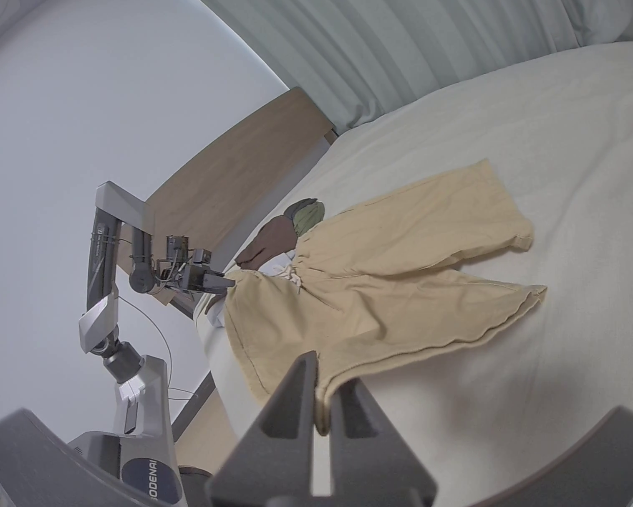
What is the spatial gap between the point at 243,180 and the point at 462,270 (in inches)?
43.36

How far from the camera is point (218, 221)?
1018mm

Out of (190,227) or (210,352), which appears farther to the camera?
(190,227)

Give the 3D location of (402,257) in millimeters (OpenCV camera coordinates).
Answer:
(114, 7, 276)

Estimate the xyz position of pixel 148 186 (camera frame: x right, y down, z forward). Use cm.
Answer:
(-84.2, -32.0, 88.5)

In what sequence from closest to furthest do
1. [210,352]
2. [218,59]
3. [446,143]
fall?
[446,143]
[210,352]
[218,59]

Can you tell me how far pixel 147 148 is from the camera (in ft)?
2.826

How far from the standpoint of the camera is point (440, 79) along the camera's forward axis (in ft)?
2.635

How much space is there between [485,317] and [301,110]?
1508mm

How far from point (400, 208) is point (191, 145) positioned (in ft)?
3.718

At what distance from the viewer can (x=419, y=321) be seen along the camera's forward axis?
21.4cm

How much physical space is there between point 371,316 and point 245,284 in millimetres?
234

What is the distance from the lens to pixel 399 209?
0.396 m

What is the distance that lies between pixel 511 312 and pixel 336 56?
1449 mm

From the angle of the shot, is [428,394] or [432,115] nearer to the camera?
[428,394]

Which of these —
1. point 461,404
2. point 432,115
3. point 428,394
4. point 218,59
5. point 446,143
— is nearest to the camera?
point 461,404

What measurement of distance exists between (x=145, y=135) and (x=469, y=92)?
150.0 centimetres

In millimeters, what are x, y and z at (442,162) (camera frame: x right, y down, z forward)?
(285, -203, 421)

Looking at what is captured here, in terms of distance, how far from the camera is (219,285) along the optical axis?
0.413 metres

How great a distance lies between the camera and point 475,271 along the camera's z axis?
225 millimetres

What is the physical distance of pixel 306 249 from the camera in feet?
1.639

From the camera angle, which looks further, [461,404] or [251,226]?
[251,226]

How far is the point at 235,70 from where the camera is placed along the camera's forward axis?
1.064 metres
